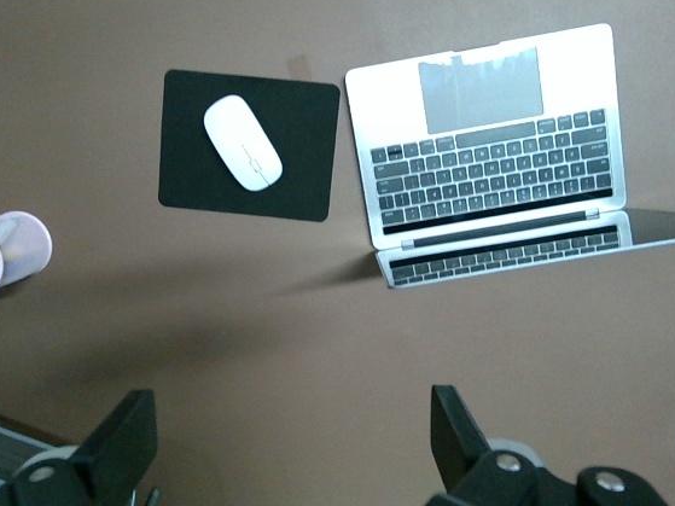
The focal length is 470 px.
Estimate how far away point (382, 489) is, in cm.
61.4
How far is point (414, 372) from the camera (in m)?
0.590
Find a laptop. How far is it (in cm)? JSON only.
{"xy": [488, 146], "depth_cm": 54.2}
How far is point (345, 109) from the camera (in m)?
0.547
